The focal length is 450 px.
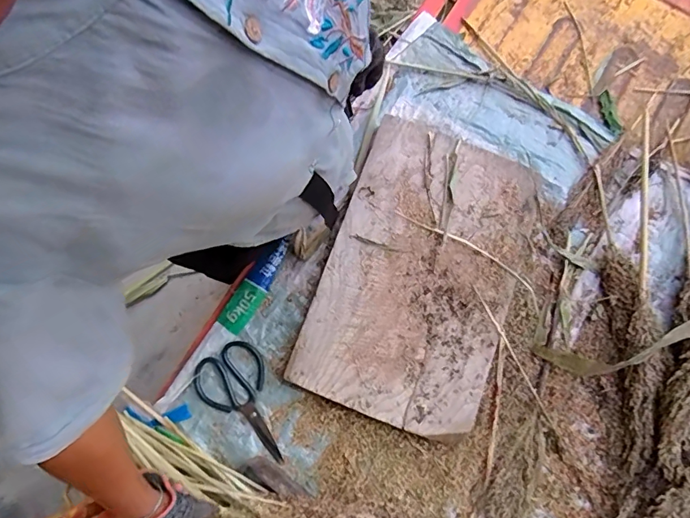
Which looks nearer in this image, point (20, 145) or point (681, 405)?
point (20, 145)

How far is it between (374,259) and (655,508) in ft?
1.806

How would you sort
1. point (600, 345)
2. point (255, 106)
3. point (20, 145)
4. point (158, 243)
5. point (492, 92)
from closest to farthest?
point (20, 145)
point (255, 106)
point (158, 243)
point (600, 345)
point (492, 92)

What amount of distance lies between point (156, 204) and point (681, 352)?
0.828 m

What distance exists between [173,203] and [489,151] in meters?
0.645

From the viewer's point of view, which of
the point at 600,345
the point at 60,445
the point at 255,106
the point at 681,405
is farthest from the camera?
the point at 600,345

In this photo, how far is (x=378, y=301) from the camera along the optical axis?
72.9 centimetres

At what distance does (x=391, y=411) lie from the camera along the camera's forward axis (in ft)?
2.278

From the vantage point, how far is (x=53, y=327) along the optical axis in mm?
321

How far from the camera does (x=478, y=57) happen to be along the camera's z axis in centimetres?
86.5

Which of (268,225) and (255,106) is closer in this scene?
(255,106)

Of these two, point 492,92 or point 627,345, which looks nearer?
point 627,345

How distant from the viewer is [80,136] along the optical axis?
0.770 feet

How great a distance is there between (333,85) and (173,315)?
3.665ft

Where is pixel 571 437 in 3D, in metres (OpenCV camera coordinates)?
(0.369, 0.291, 0.738)

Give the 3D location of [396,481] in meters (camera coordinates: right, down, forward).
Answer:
(0.080, 0.348, 0.708)

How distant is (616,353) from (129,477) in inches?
29.18

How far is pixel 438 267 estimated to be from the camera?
744mm

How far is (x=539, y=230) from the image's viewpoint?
804mm

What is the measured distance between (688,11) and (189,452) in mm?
1244

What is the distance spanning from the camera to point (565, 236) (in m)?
0.798

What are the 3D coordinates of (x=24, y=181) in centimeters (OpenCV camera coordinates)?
(-16.4, -4.0, 23.1)

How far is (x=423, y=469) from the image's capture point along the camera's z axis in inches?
28.21
